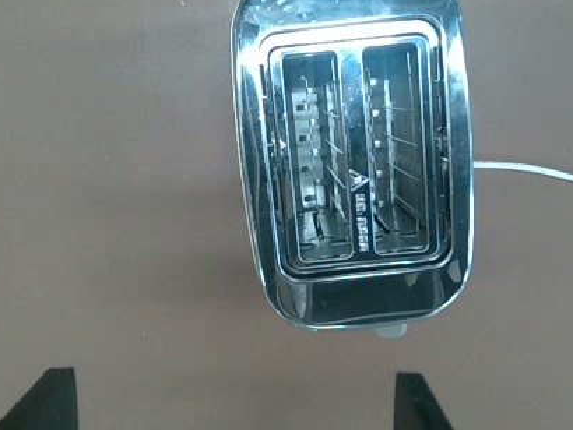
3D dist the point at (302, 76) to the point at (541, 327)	40 centimeters
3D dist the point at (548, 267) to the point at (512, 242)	5 centimeters
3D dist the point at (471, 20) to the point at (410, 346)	34 centimeters
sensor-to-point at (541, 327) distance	59 centimeters
